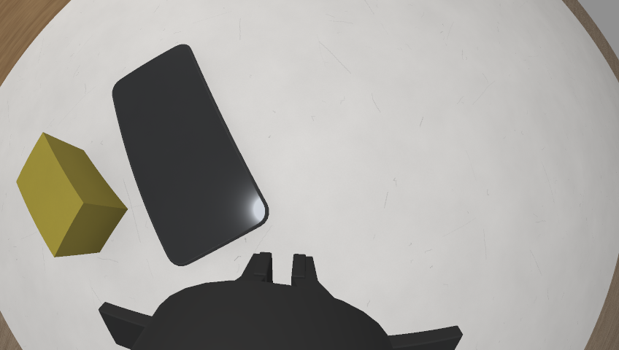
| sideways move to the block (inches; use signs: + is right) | -4.8 |
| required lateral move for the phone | left |
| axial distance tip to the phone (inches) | 1.6 |
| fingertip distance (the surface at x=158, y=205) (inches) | 3.5 |
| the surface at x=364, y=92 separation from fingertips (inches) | 5.2 |
